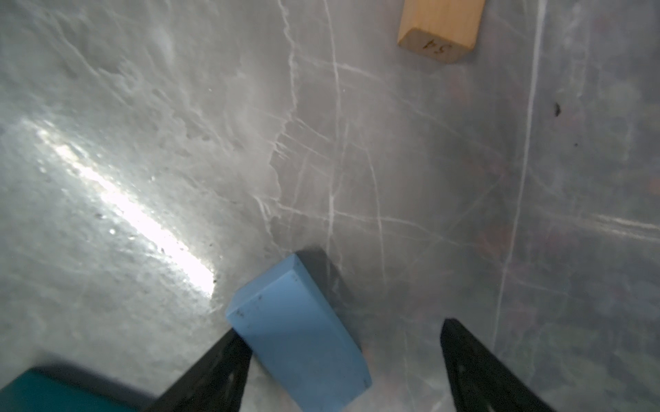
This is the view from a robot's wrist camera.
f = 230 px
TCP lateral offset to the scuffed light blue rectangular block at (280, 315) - left by 2.3 cm
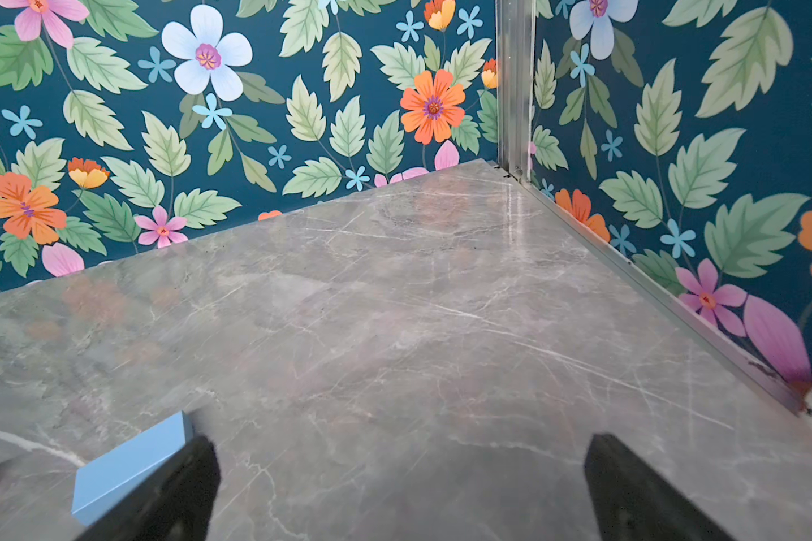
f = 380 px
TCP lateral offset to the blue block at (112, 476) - left by 16.3 cm
